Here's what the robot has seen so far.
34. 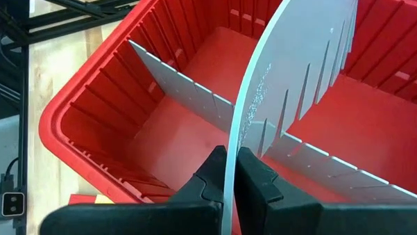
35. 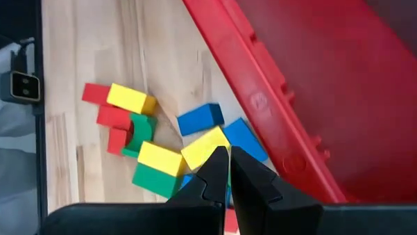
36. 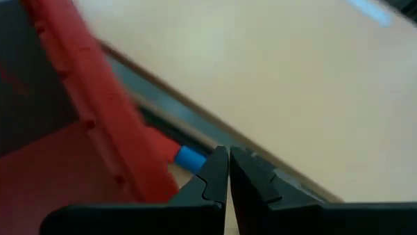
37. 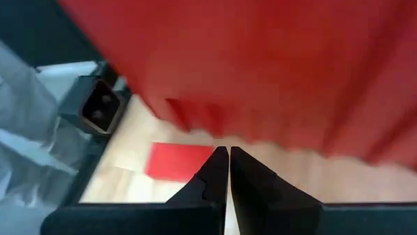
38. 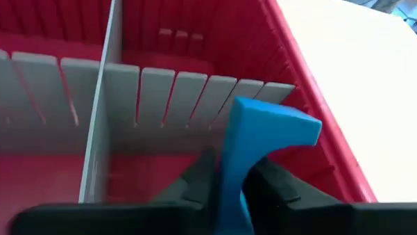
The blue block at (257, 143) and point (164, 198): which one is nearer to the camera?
Point (164, 198)

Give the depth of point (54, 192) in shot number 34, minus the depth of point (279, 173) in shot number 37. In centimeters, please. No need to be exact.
28cm

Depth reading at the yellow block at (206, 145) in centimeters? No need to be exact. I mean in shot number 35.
29cm

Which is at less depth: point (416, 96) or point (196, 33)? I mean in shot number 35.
Point (416, 96)

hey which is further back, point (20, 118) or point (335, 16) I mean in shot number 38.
Point (335, 16)

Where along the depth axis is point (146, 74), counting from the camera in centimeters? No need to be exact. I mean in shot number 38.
19cm

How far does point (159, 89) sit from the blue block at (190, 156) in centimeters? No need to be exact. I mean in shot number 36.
12cm

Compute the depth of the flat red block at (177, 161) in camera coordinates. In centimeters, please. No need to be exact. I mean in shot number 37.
20cm

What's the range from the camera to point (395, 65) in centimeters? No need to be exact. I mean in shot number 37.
9cm

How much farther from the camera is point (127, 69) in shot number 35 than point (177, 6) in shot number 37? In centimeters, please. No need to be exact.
27cm

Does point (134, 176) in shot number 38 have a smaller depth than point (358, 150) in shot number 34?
Yes

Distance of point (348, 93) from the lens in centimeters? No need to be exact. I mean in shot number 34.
42cm

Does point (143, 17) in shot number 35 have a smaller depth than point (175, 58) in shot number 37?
No

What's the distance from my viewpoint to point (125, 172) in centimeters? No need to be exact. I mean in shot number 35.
35cm

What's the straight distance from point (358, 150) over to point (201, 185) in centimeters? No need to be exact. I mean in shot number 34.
41cm

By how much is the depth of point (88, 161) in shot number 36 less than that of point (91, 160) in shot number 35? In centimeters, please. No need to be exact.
5cm

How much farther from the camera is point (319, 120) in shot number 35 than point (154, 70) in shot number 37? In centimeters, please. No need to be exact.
13cm

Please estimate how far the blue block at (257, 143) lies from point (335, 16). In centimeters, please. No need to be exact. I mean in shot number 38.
91cm

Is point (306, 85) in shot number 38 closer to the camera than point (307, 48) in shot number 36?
Yes

